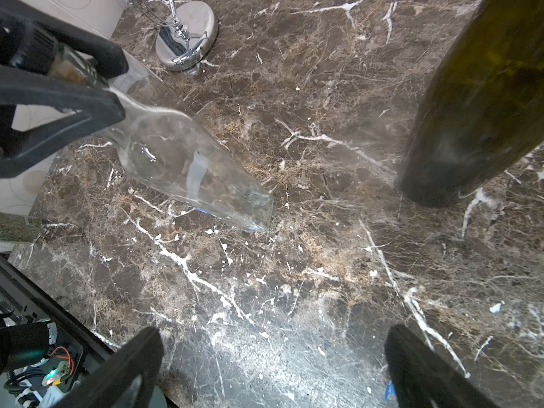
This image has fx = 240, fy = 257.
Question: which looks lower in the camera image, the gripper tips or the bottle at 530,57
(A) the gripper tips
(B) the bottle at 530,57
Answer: A

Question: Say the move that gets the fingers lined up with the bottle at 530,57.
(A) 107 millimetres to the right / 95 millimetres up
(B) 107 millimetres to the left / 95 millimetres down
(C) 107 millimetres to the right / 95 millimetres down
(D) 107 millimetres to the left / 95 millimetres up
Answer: A

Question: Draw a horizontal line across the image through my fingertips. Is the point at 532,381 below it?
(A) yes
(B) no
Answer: A

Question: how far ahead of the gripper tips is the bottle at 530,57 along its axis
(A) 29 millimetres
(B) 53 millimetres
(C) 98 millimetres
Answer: B

